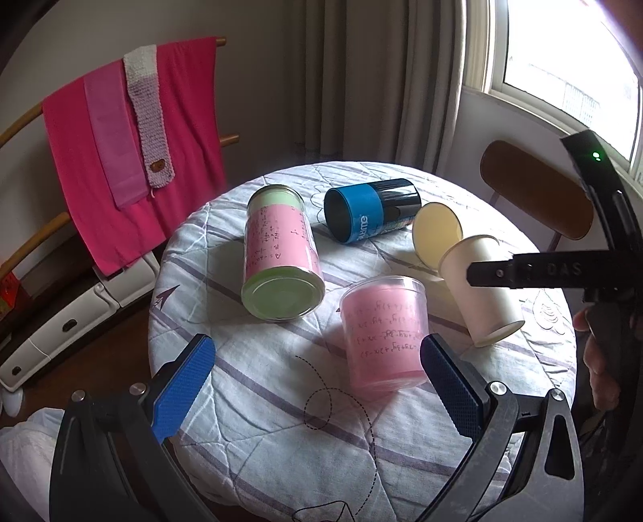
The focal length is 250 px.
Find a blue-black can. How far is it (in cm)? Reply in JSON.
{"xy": [362, 211], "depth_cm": 25.2}
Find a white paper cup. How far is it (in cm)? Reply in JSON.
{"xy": [492, 312], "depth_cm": 16.0}
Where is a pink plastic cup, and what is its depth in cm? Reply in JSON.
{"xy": [385, 319], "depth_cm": 15.0}
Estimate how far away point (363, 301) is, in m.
0.16
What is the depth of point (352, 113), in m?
0.93
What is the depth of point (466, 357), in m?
0.18
